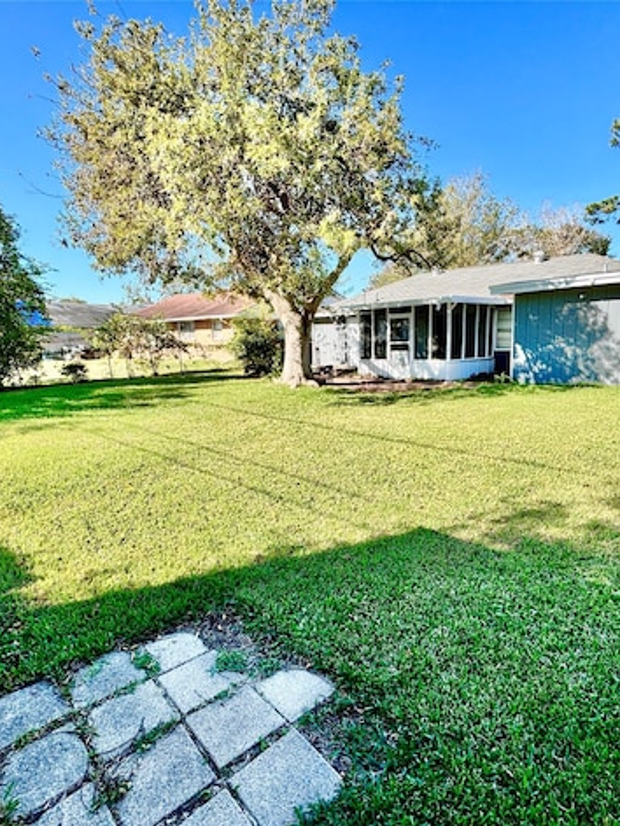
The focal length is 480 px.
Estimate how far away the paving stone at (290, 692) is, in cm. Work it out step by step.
Endpoints: (280, 714), (329, 681)
Actual span ≈ 26.6 cm
Span in pixels = √((329 - 280)² + (714 - 681)²) = 59 px
Distance from the camera = focal length · actual span / span in pixels = 480 · 26.6 / 59 = 216.4 cm
